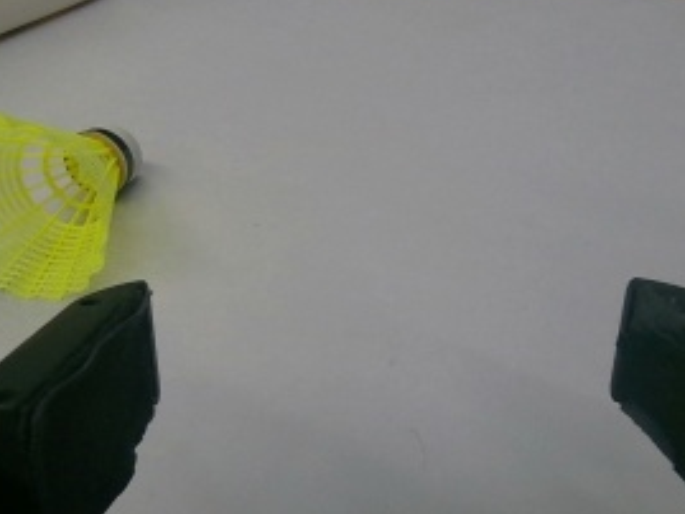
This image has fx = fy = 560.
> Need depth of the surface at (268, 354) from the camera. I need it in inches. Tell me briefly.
The surface at (268, 354) appears at a camera distance of 6.6 in.
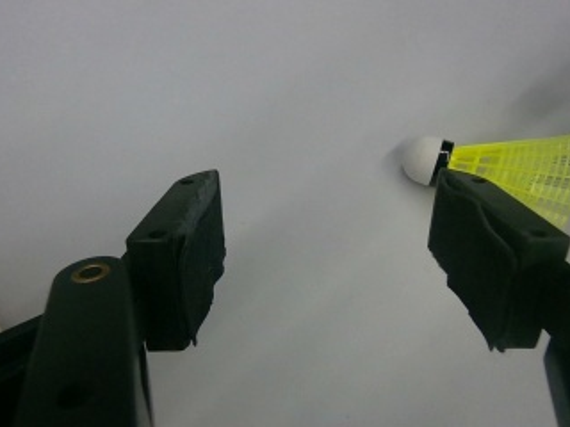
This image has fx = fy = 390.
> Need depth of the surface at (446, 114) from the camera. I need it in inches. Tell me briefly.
The surface at (446, 114) appears at a camera distance of 9.4 in.
